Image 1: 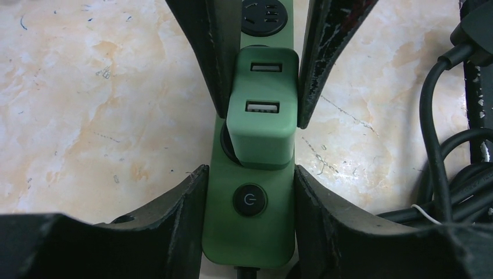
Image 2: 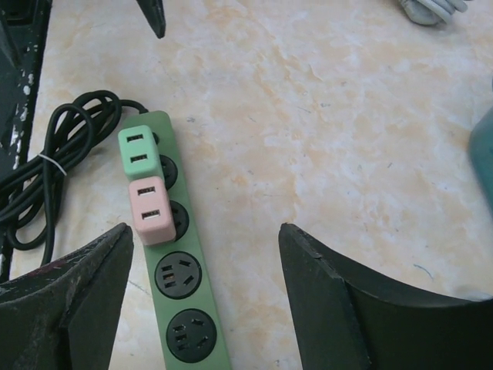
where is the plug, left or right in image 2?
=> left
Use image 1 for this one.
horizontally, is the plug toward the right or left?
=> right
